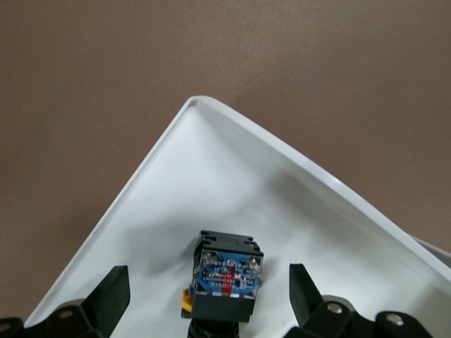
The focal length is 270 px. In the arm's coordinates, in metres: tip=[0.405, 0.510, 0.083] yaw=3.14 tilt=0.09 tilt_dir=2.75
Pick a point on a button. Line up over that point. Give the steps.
Button: pixel (208, 285)
Where the gripper would land: (209, 269)
Gap right in the image ≈ -0.001 m
Gap up in the image ≈ 0.005 m, after correcting for the viewing angle (in raw pixels, the point is below the landing spot)
Image right, in the arm's axes = (cos(yaw), sin(yaw)) = (cos(3.14), sin(3.14)) = (-1.000, 0.002)
Image up, in the arm's axes = (-sin(yaw), cos(yaw)) = (-0.002, -1.000)
Move = gap right · image right + gap up · image up = -0.001 · (-1.000, 0.002) + 0.005 · (-0.002, -1.000) = (0.001, -0.005) m
New position = tip + move = (0.405, 0.510) + (0.001, -0.005) = (0.406, 0.505) m
Length of the move = √(0.001² + (-0.005)²) = 0.005 m
Lined up to begin with (within 0.02 m)? 0.005 < 0.02, so yes
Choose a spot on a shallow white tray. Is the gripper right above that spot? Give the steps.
Shallow white tray: pixel (212, 177)
Where the gripper would land: (209, 269)
Gap right in the image ≈ 0.004 m
Gap up in the image ≈ 0.056 m
Image right, in the arm's axes = (cos(yaw), sin(yaw)) = (cos(3.14), sin(3.14)) = (-1.000, 0.002)
Image up, in the arm's axes = (-sin(yaw), cos(yaw)) = (-0.002, -1.000)
Move = gap right · image right + gap up · image up = 0.004 · (-1.000, 0.002) + 0.056 · (-0.002, -1.000) = (-0.004, -0.056) m
New position = tip + move = (0.405, 0.510) + (-0.004, -0.056) = (0.401, 0.454) m
Length of the move = √((-0.004)² + (-0.056)²) = 0.056 m
Lined up (within 0.02 m)? 0.056 ≥ 0.02, so no
